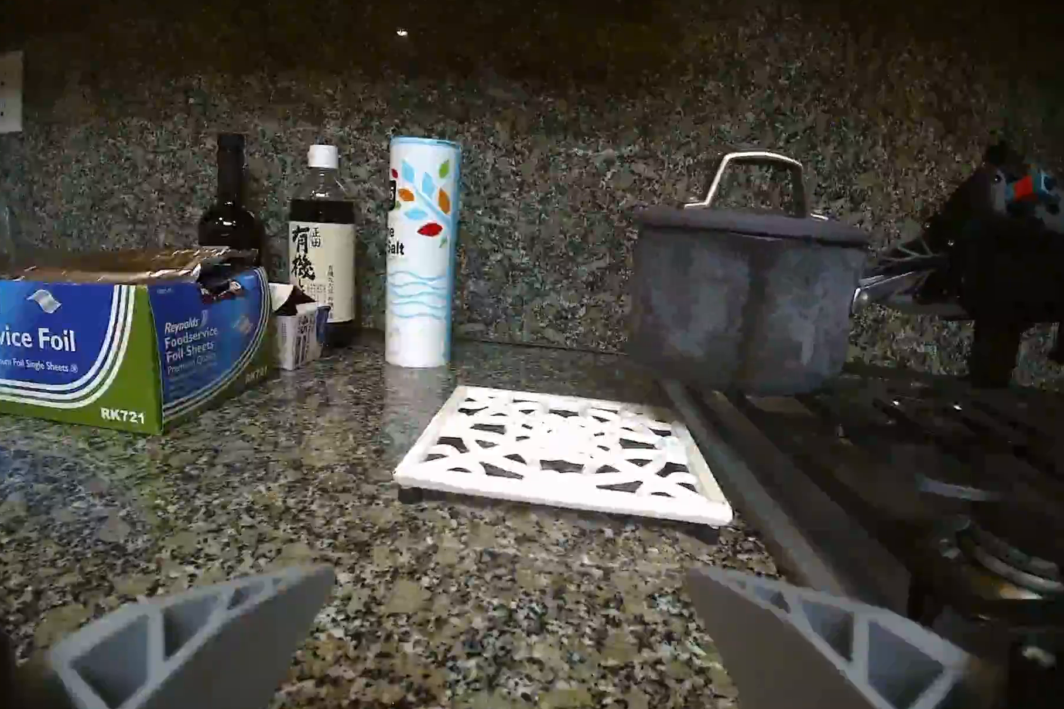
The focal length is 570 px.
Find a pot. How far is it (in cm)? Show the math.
Pixel: (743, 297)
Opposite edges: (635, 257), (857, 284)
Size in the image = √((857 - 635)² + (284 - 257)²) = 224 px
True size ≈ 13.3 cm
Depth = focal length × true size / size in the image = 570 × 13.3 / 224 = 33.8 cm
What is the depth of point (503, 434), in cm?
35.8
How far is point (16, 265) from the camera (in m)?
0.424
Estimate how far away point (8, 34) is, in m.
0.577
